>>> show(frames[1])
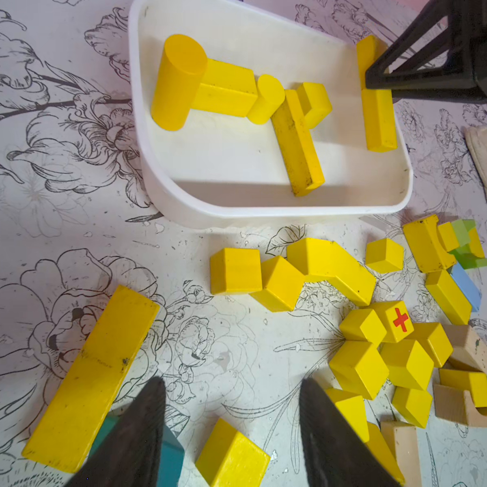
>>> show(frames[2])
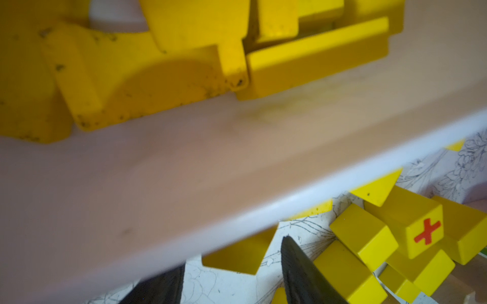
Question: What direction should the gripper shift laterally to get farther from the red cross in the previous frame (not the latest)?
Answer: Left

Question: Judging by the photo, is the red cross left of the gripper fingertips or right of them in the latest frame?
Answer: Right

